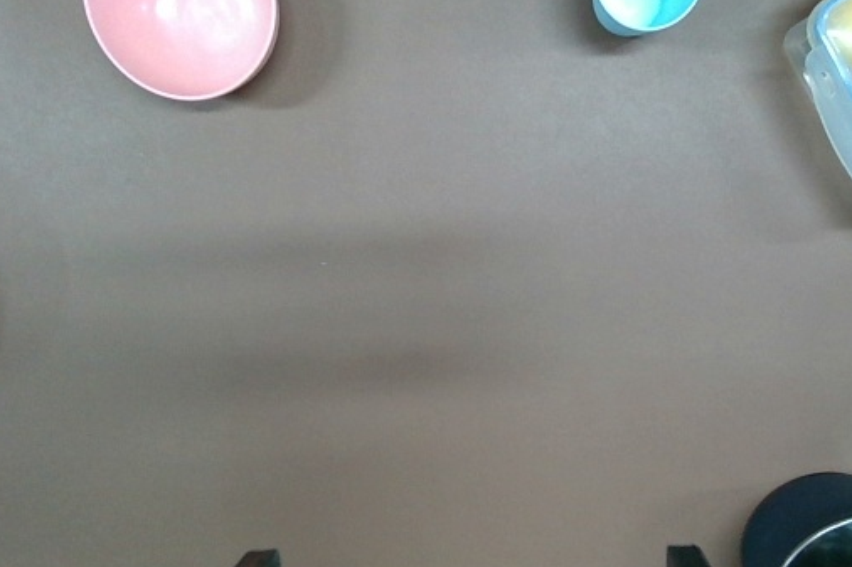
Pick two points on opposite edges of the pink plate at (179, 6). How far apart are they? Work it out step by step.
Physical size ~ 13.3 cm
Edge pixels: (85, 6), (276, 6)
Size in pixels = 276 - 85 = 191 px
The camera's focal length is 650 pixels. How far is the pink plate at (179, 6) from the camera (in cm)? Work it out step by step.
Depth = focal length * physical size / size in pixels = 650 * 13.3 / 191 = 45.3 cm
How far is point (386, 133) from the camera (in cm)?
54.2
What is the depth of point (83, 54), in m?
0.524
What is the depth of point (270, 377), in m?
0.586
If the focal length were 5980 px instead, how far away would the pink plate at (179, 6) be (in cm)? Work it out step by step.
Depth = focal length * physical size / size in pixels = 5980 * 13.3 / 191 = 416.4 cm
